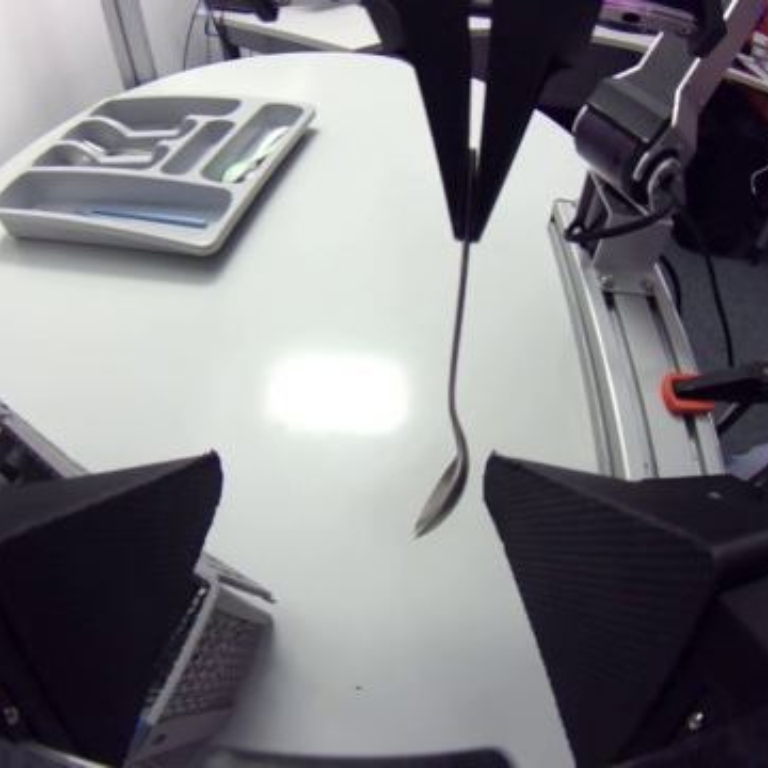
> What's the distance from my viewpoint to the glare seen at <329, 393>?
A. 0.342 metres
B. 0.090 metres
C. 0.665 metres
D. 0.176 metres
A.
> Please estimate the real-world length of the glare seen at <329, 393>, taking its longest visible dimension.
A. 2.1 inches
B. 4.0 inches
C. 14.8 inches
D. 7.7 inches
B.
